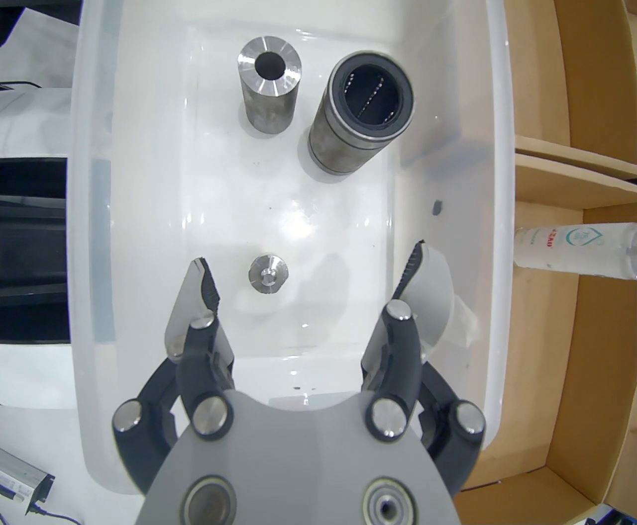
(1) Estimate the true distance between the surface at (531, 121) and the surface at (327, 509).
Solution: 33.9 centimetres
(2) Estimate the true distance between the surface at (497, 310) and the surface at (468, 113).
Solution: 10.9 centimetres
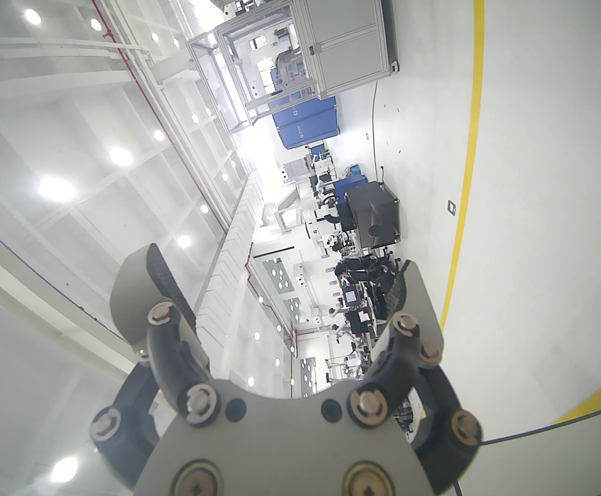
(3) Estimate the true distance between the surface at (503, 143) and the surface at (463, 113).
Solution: 39.4 centimetres
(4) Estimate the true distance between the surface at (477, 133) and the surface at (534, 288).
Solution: 86.4 centimetres
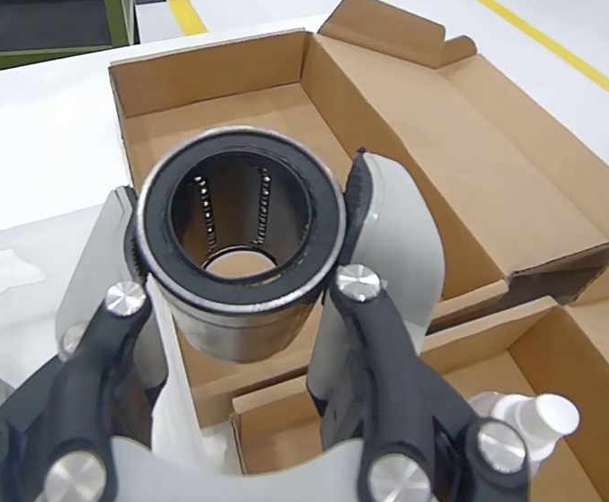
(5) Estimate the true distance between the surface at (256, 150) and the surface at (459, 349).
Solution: 22.6 centimetres
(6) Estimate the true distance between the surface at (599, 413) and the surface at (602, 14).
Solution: 251.9 centimetres
